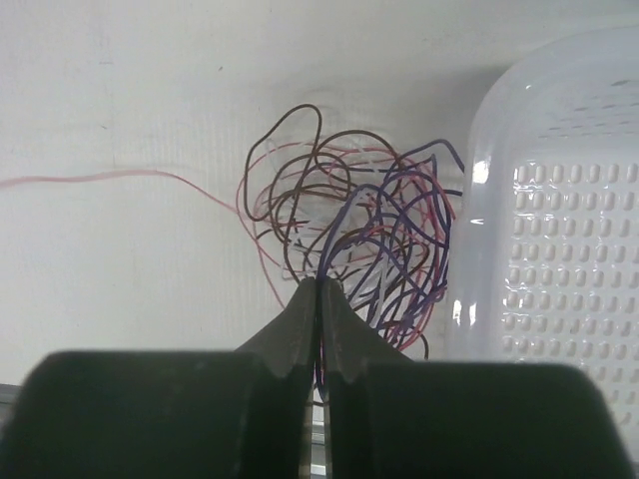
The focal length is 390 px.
- Range to pixel (160, 161) (m)? Answer in JSON.
- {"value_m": 0.287}
- Looking at this photo, what's the depth of pixel (471, 198) (m)? Answer in JSON.
- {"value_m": 0.250}
- need distance pixel (389, 213) to pixel (160, 161)
In m, please. Answer in JSON.
- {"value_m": 0.172}
- Depth to pixel (294, 85), please. In m, please. Answer in JSON.
- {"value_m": 0.264}
